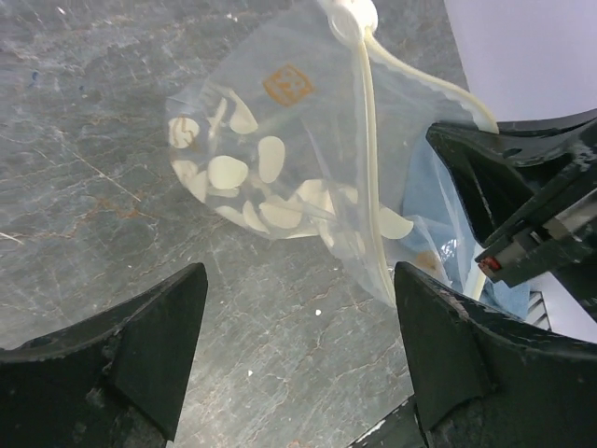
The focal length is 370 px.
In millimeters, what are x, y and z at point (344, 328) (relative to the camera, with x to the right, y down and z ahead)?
(46, 120, 418)

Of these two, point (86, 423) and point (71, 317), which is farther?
point (71, 317)

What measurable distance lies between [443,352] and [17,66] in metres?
0.354

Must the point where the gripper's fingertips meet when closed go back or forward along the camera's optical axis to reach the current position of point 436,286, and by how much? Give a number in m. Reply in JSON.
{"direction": "back", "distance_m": 0.035}

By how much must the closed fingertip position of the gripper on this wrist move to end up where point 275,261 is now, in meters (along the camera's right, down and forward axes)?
(-0.027, 0.021, 0.232)

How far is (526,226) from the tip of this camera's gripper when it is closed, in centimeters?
10.2

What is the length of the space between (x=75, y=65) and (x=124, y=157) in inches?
3.32

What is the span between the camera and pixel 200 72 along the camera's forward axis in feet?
1.203

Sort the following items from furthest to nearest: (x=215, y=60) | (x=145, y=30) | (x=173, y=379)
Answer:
(x=215, y=60)
(x=145, y=30)
(x=173, y=379)

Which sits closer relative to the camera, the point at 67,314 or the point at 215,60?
the point at 67,314

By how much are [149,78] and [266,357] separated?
0.946 ft

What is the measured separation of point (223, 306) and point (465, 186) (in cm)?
23.6

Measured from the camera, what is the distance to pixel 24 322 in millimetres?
257

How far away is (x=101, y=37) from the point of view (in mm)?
317

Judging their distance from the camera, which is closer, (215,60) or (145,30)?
(145,30)

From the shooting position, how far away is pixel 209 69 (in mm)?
373

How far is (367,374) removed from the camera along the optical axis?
426 millimetres

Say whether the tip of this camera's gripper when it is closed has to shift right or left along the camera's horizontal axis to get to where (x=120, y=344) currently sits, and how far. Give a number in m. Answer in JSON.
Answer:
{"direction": "left", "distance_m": 0.038}

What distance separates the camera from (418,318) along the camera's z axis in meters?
0.116

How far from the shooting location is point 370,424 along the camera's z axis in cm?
41.8

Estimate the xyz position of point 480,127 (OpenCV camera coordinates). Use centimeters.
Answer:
(9.6, -5.2, 19.7)

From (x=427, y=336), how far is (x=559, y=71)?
67.7cm

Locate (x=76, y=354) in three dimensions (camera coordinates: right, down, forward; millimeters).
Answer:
(-41, 24, 65)

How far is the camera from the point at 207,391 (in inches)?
12.64

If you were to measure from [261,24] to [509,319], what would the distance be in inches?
16.96

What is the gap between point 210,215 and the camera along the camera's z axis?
1.144ft

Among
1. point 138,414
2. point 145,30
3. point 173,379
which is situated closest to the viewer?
point 138,414
